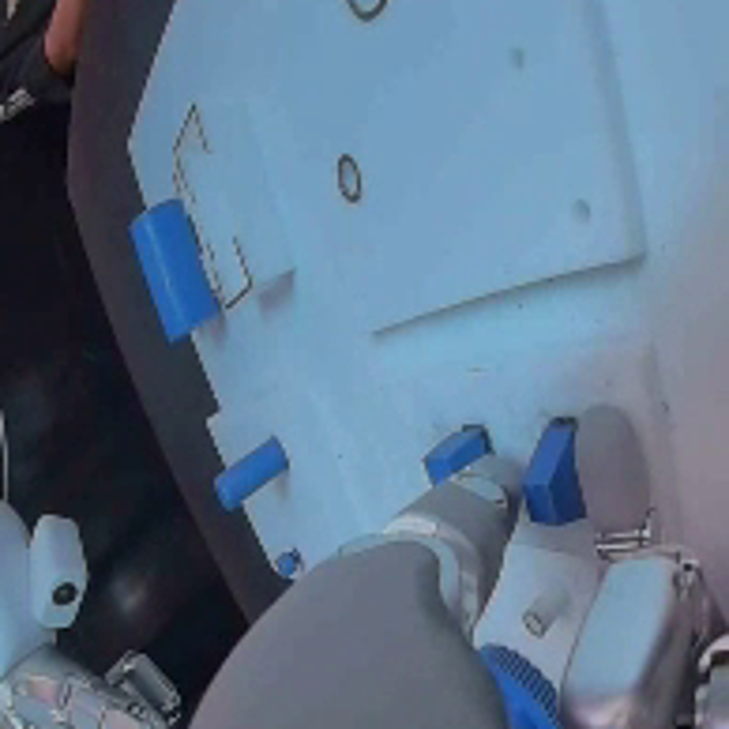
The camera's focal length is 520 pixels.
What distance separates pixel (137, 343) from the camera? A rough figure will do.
59 cm.
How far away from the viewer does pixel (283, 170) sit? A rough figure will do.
21 cm.
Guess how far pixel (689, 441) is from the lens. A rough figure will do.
11 cm.
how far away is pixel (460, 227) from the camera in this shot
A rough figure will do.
14 cm.
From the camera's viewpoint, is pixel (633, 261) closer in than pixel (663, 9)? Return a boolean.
False
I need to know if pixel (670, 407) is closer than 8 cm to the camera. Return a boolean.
False
